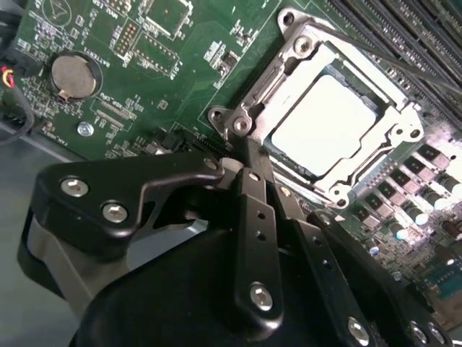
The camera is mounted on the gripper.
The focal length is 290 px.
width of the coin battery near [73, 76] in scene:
2.5 cm
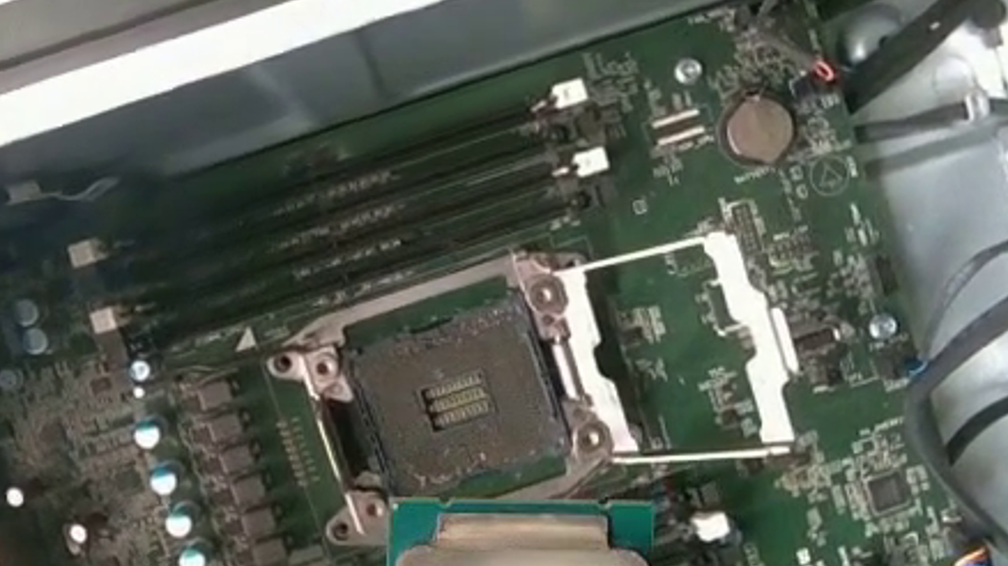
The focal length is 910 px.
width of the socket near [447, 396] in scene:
5.9 cm
